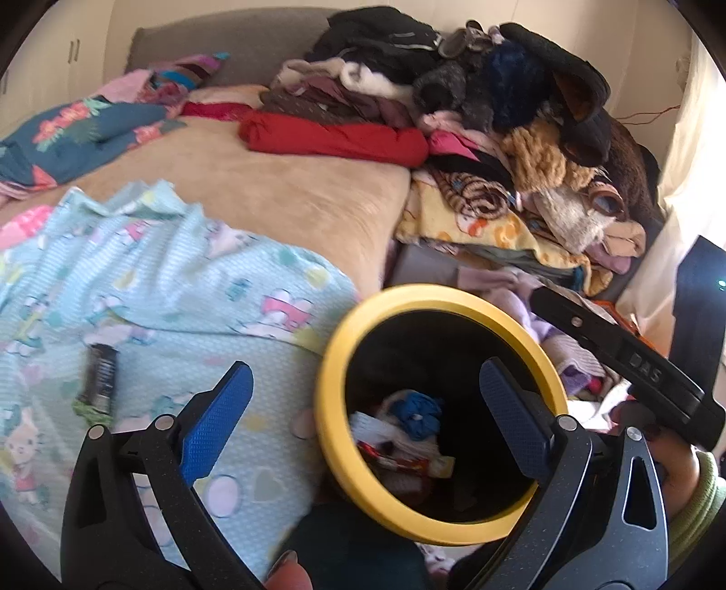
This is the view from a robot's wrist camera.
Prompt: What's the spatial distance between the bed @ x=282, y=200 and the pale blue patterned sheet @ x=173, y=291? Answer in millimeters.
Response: Best guess: 262 millimeters.

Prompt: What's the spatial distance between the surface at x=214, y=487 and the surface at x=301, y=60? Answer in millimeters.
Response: Best guess: 1011 millimeters.

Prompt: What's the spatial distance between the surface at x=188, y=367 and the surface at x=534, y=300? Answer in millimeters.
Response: Best guess: 265 millimeters.

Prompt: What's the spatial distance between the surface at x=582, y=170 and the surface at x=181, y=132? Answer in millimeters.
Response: Best guess: 1244 millimeters.

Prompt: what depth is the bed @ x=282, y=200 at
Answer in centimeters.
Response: About 45.0 centimeters.

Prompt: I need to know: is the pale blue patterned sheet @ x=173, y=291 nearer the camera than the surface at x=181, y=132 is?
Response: yep

